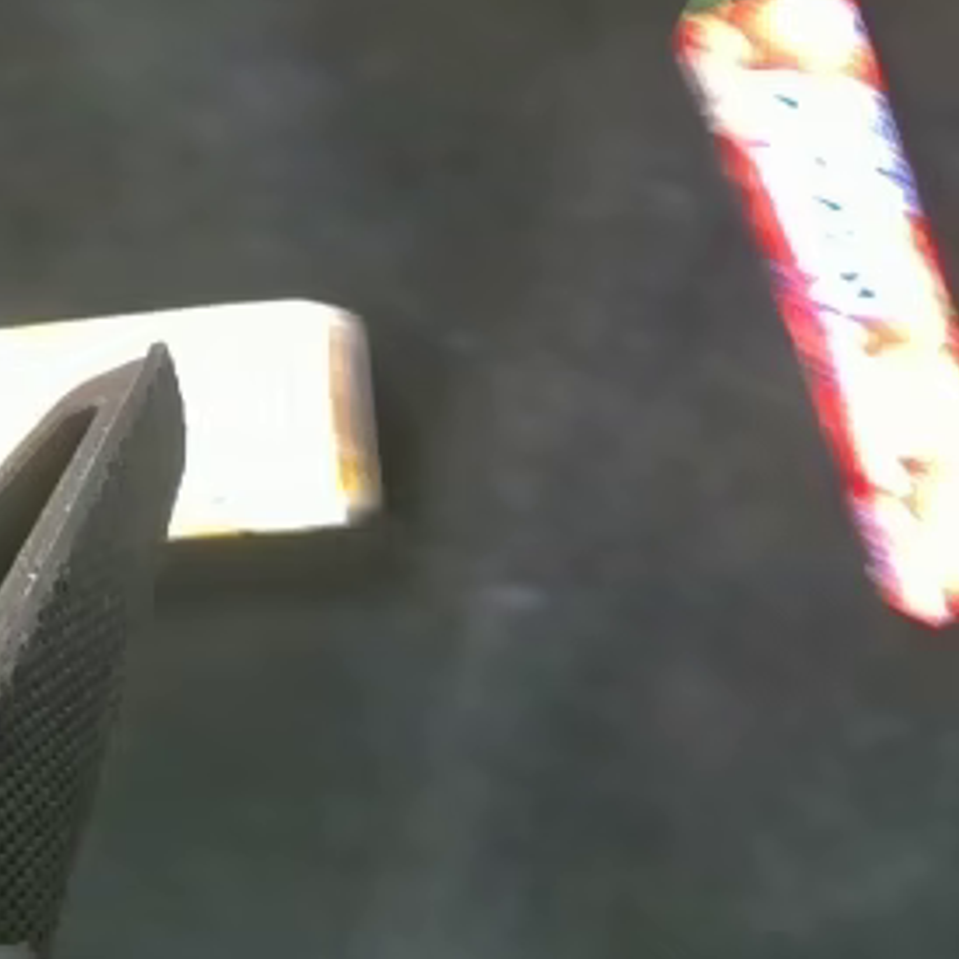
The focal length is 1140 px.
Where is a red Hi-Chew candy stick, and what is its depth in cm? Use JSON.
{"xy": [778, 57], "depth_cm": 21.4}
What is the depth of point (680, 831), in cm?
24.9
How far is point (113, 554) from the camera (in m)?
0.111
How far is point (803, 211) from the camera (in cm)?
21.6
